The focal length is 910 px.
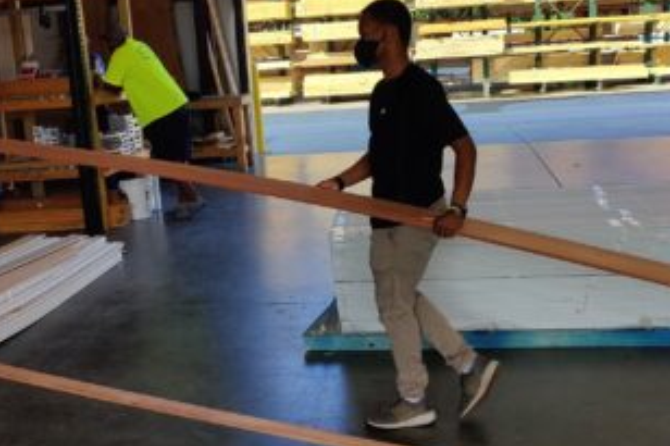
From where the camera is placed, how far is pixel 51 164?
9.11m

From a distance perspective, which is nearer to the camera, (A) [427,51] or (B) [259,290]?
(B) [259,290]

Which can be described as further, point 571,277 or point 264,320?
point 264,320

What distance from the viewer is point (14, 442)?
14.4 feet

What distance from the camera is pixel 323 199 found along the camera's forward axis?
11.4ft

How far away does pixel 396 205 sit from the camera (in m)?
3.48

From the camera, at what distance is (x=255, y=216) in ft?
30.9

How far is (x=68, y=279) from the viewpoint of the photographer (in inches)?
274

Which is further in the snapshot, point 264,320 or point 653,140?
point 653,140

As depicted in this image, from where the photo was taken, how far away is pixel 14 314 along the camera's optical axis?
6.07 meters

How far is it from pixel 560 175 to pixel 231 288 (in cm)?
504

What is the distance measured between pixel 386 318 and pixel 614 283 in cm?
159

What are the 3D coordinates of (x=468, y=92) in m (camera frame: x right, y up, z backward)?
(3.17, 3.10, -21.64)

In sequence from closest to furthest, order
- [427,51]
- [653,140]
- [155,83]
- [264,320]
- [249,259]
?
[264,320], [249,259], [155,83], [653,140], [427,51]

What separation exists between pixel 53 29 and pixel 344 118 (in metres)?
6.46

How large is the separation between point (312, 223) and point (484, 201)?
290 cm

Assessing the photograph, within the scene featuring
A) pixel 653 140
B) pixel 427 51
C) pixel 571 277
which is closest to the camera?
pixel 571 277

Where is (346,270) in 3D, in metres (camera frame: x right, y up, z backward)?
(0.07, -0.27, -5.23)

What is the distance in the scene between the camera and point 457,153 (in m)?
3.93

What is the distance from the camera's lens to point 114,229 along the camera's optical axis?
9.25 m

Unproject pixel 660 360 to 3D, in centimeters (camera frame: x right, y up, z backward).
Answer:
(174, -73, -493)

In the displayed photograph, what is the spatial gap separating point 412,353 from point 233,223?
5.23 metres

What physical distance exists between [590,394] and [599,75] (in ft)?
55.7
